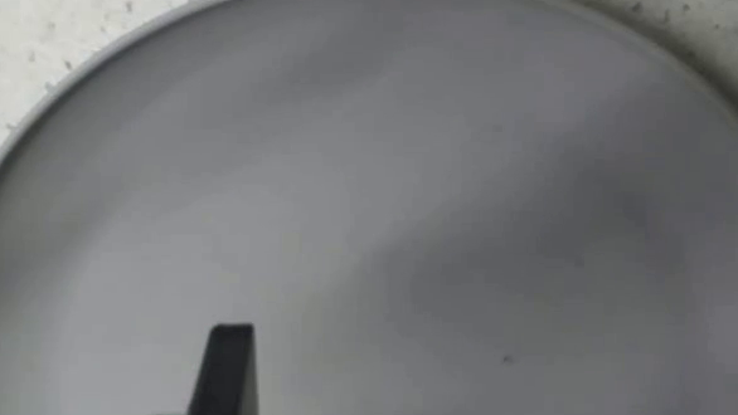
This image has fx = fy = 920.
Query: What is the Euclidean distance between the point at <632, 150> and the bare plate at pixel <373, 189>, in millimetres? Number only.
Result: 72
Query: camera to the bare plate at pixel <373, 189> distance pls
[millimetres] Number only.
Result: 262
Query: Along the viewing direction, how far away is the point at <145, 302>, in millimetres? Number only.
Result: 273
